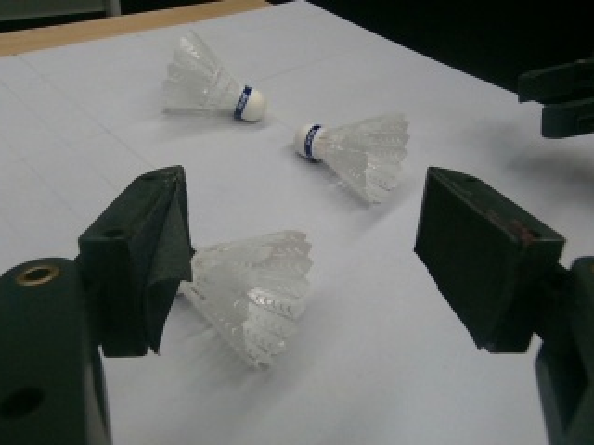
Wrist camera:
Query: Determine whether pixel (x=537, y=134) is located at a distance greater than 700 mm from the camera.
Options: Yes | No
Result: No
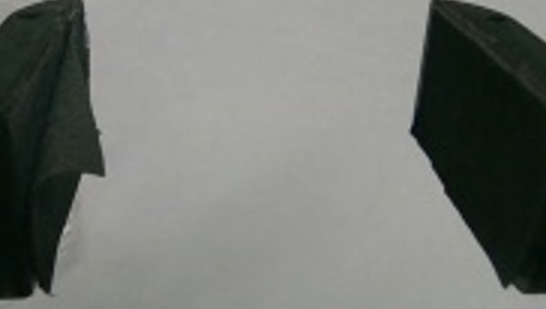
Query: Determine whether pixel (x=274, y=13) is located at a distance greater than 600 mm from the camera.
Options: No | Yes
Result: No
